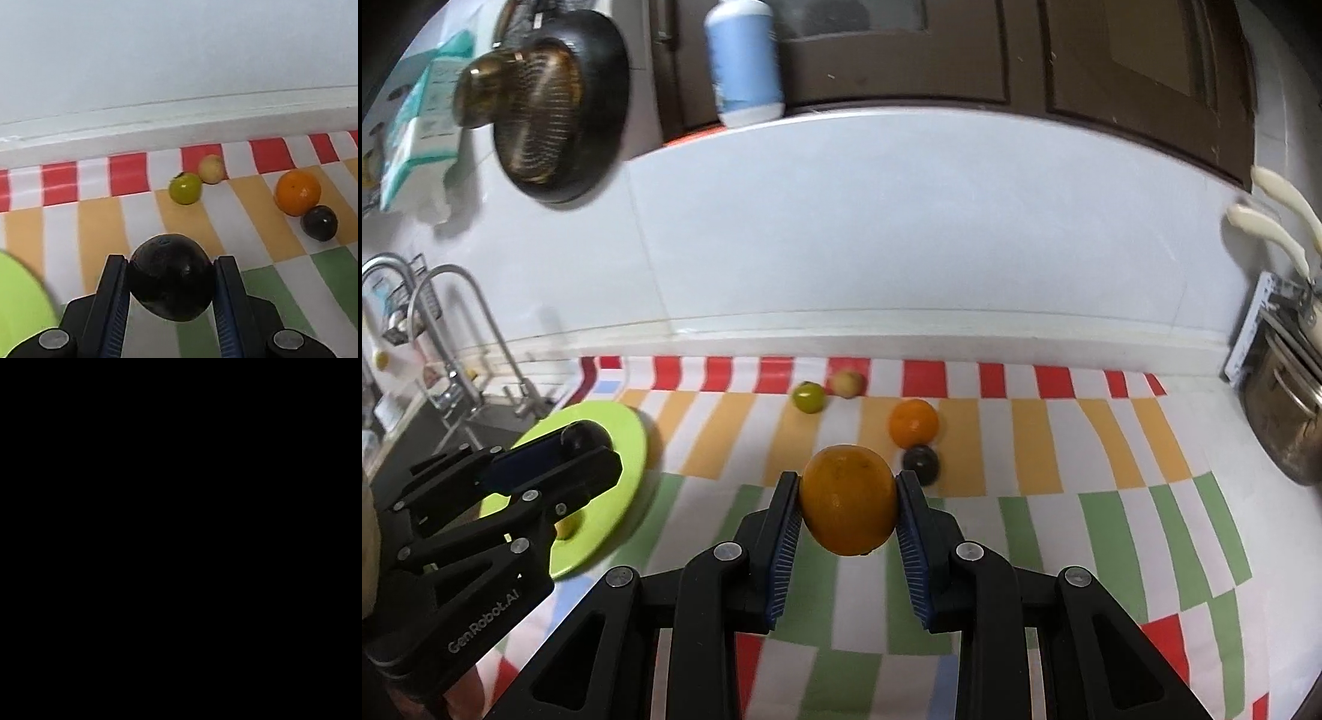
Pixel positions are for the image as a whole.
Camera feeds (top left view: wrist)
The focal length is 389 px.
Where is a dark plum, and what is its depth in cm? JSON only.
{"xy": [172, 286], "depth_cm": 10.8}
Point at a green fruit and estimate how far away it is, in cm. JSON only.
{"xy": [184, 189], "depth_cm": 33.7}
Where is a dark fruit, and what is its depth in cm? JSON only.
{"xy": [319, 222], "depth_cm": 30.2}
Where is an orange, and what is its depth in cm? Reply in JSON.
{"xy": [296, 193], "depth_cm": 32.0}
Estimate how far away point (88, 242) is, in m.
0.31
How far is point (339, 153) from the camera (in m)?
0.41
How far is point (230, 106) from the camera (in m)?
0.40
